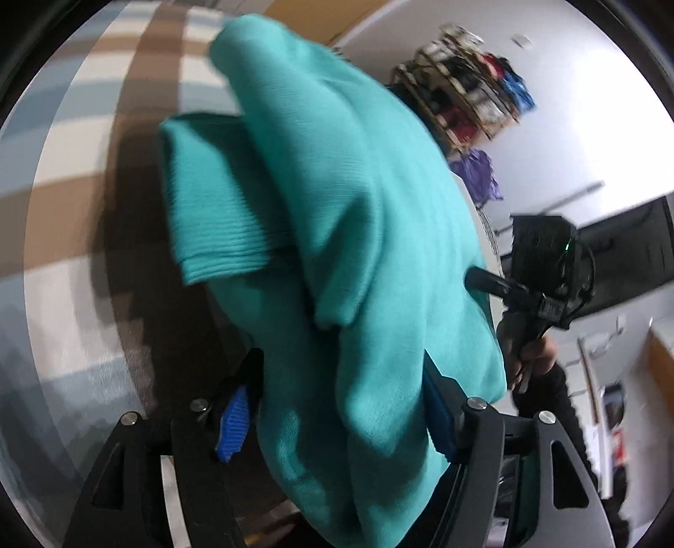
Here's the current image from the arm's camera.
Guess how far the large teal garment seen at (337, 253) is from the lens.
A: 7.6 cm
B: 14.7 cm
A
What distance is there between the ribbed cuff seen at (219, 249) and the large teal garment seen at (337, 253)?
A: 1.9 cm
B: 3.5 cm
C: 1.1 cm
B
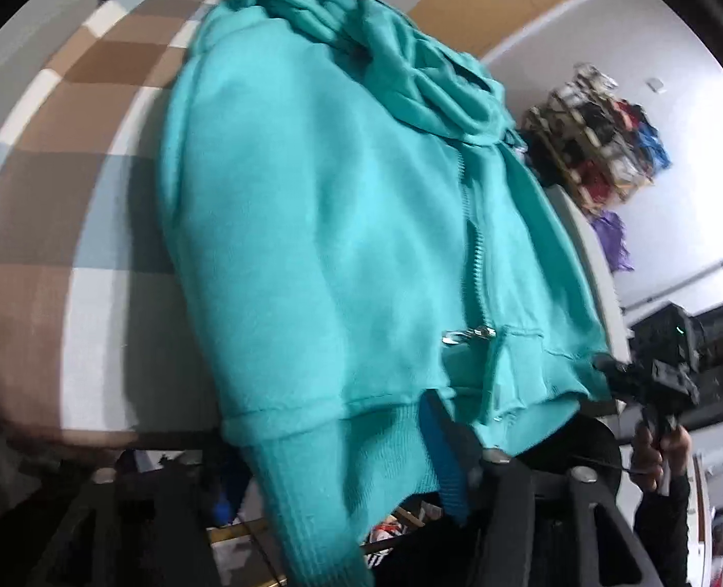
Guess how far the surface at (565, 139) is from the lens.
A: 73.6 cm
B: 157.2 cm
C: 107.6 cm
C
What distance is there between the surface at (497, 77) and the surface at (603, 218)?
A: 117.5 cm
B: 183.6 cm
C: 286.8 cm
A
